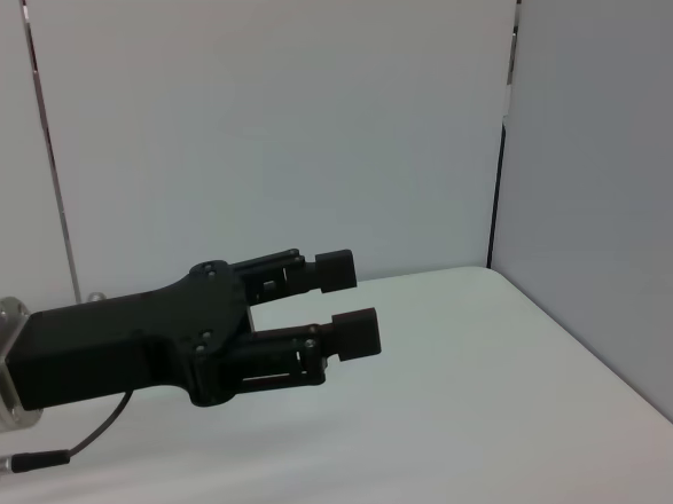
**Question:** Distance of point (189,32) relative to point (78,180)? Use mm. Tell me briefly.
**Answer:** roughly 152 millimetres

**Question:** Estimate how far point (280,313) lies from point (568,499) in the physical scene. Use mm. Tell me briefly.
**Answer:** Looks like 299 millimetres.

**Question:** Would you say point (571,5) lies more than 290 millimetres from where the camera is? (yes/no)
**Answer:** Yes

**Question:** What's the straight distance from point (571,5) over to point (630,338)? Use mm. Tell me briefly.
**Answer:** Somewhere around 265 millimetres.

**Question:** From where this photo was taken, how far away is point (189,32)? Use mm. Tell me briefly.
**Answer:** Depth: 551 millimetres.

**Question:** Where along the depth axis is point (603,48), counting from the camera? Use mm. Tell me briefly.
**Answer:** Looks like 523 millimetres.

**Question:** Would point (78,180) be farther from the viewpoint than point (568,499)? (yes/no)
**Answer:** Yes

